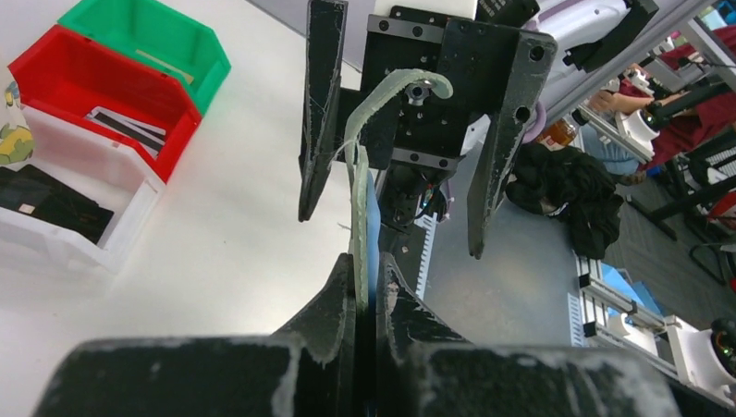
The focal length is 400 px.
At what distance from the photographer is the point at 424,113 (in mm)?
257

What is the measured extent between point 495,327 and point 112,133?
0.62m

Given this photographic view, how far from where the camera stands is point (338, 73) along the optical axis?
22.4 cm

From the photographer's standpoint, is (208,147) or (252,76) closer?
(208,147)

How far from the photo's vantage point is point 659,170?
3885mm

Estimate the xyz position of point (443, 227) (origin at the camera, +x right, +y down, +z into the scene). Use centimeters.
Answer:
(13.8, 3.5, 73.1)

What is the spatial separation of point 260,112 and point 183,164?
0.536 feet

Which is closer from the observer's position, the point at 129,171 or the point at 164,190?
the point at 129,171

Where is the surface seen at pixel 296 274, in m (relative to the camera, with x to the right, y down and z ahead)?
(-0.098, 0.090, 0.548)

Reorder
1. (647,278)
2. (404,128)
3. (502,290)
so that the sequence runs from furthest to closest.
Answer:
1. (647,278)
2. (502,290)
3. (404,128)

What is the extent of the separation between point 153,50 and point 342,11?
0.51 meters

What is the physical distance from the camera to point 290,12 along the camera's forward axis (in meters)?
0.84

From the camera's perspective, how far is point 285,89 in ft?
2.31

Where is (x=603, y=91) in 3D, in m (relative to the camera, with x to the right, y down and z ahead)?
(0.817, -0.408, 1.367)

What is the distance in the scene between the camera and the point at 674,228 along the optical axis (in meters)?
3.42

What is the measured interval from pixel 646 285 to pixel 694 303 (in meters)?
0.61

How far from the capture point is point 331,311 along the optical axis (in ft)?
0.29

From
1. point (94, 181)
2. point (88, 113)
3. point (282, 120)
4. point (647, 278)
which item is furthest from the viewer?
point (647, 278)

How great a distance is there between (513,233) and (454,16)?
666mm

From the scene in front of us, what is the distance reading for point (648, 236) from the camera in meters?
3.11

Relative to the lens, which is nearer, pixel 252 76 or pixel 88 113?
pixel 88 113

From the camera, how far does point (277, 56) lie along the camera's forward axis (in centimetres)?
73.4

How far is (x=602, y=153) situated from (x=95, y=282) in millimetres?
1494
